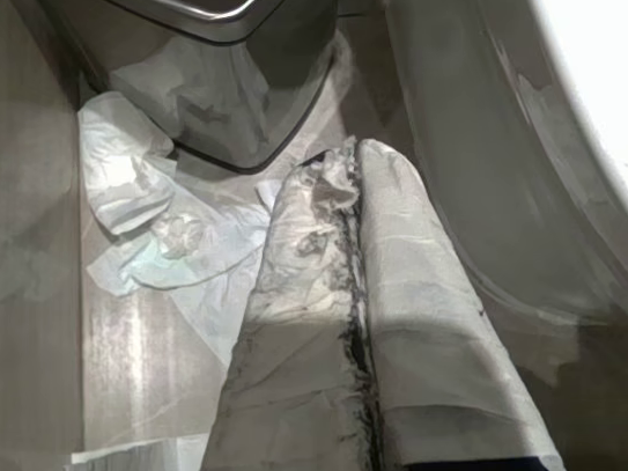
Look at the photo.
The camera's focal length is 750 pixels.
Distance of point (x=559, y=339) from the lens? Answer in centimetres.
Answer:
72.3 cm
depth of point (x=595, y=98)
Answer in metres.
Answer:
0.313 m
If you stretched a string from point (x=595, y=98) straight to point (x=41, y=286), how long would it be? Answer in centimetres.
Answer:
46.1 cm
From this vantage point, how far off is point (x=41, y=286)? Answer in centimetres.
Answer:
61.5 cm
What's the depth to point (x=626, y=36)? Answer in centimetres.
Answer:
32.2 cm
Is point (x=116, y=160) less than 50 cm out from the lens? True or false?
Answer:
false
